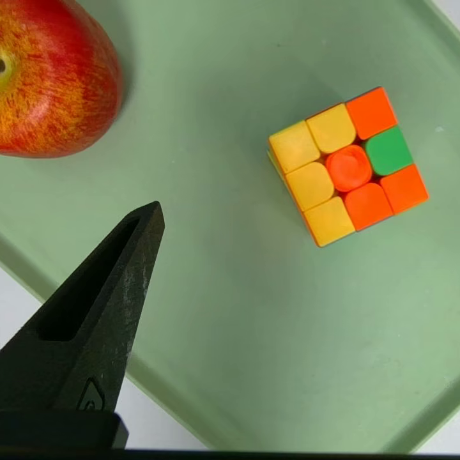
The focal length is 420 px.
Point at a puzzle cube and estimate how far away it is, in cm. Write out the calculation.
Location: (338, 154)
Opposite edges: (291, 194), (405, 141)
Size in the image = √((405 - 291)² + (194 - 141)²) = 126 px
Real size ≈ 5.6 cm
Distance from the camera = focal length · real size / size in the image = 420 · 5.6 / 126 = 18.7 cm
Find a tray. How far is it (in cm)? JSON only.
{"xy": [313, 349], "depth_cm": 25.3}
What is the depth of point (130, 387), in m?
0.25
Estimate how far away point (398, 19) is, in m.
0.23
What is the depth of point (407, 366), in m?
0.26
